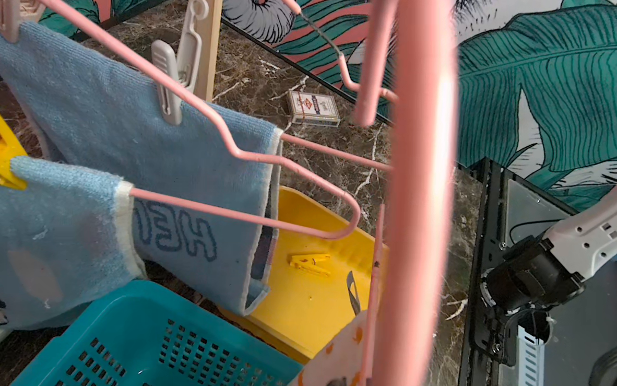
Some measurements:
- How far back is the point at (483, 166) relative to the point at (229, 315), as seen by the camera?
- approximately 34.6 centimetres
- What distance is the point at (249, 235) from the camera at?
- approximately 29.1 centimetres
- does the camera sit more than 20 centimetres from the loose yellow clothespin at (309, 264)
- yes
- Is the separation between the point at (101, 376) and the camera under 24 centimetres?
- no
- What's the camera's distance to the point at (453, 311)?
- approximately 49.6 centimetres
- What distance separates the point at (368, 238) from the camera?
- approximately 44.5 centimetres
